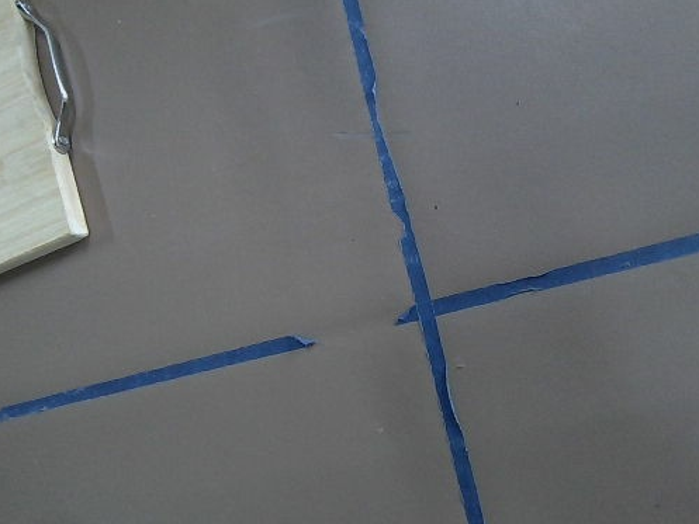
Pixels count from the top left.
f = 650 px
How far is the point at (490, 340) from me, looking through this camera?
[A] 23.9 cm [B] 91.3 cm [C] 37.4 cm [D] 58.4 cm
[C]
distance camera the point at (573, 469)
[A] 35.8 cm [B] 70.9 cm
[A]
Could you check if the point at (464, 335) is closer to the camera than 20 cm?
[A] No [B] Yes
[A]
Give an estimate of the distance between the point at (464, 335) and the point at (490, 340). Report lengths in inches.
0.6 in
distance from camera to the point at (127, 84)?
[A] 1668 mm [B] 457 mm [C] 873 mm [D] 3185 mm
[B]
